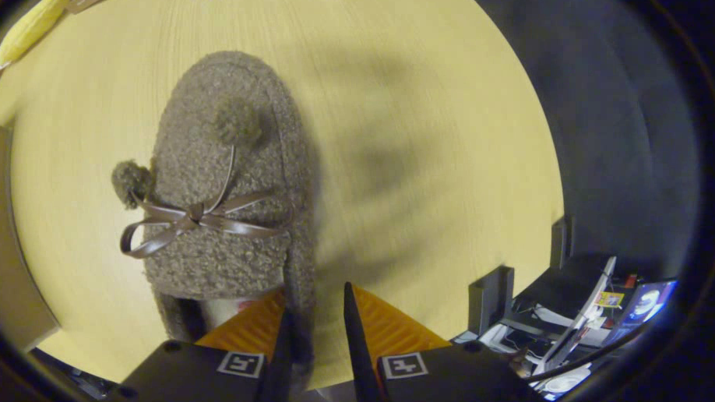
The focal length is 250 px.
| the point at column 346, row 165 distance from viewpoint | 18 cm. |
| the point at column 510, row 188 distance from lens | 24 cm. |
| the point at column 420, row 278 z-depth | 20 cm. |
